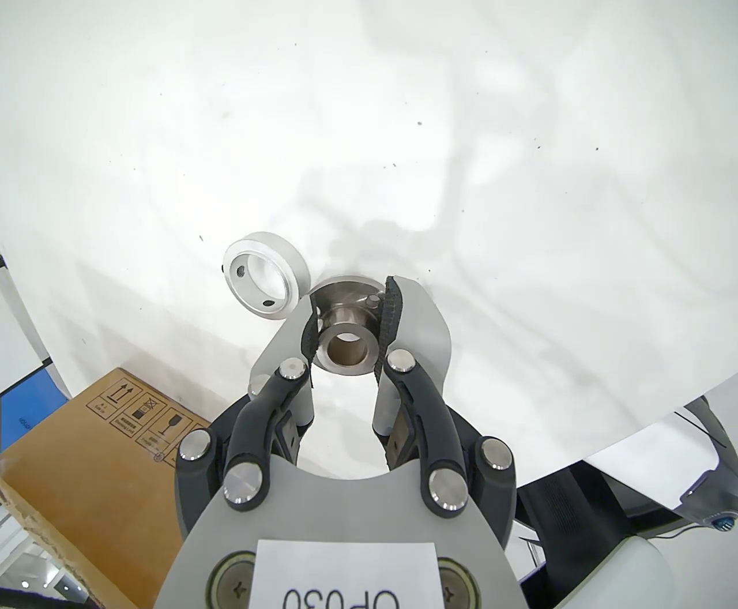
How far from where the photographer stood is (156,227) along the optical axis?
0.176 metres

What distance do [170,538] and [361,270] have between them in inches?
11.42

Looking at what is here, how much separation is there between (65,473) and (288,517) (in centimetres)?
32.6

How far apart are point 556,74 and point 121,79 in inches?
7.65

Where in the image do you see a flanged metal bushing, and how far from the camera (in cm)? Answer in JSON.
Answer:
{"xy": [346, 342], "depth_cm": 12.2}

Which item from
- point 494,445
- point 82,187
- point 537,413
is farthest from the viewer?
point 82,187

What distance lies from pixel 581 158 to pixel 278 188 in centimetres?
12.1

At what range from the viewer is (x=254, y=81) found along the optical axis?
0.109 metres

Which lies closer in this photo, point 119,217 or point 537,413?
point 537,413

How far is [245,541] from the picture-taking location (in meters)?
0.056

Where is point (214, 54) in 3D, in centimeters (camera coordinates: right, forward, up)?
(-5.8, 10.9, 10.0)

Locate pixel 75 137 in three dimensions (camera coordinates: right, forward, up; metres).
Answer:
(-0.179, 0.163, 0.101)

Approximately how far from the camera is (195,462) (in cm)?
6.7

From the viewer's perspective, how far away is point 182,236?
0.170 meters

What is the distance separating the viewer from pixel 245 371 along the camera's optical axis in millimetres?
223

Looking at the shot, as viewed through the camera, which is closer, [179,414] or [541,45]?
[541,45]

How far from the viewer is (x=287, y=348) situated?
0.306 ft

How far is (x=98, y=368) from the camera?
371 millimetres

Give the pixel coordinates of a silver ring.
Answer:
[263,275]
